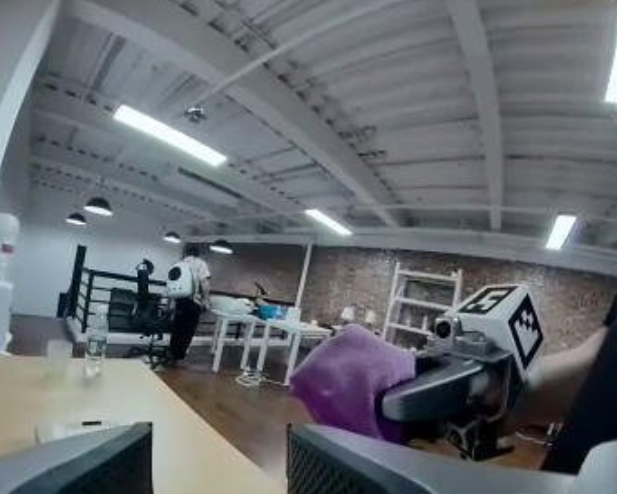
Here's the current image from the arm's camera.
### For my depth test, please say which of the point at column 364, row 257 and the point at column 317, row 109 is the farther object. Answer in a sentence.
The point at column 364, row 257, it's more distant.

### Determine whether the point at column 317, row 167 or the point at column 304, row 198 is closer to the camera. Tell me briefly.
Looks like the point at column 317, row 167.

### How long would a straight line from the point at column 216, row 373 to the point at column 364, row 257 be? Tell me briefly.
roughly 357 centimetres

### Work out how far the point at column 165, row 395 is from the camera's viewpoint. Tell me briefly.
About 66 centimetres.

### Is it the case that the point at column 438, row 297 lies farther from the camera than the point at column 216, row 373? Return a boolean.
true

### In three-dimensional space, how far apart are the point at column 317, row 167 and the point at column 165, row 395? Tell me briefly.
Approximately 368 centimetres.

